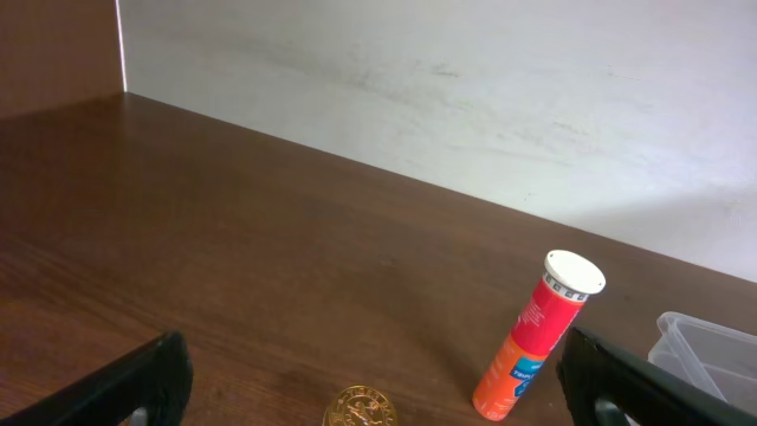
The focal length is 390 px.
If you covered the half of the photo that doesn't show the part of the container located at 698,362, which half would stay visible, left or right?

right

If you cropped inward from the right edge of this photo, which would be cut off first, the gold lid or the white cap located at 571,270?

the white cap

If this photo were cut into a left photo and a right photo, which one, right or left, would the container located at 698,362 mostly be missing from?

left

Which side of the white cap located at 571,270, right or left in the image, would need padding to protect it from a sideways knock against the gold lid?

left

